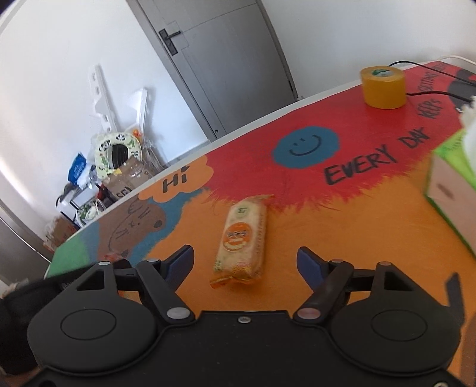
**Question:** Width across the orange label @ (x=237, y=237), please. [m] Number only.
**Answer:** 0.029

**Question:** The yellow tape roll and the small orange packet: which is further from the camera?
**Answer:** yellow tape roll

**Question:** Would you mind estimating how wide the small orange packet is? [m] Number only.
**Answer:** 0.041

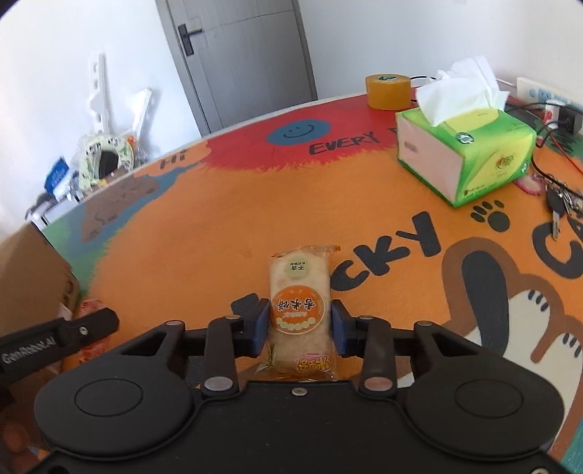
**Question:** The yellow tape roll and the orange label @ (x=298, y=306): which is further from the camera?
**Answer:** yellow tape roll

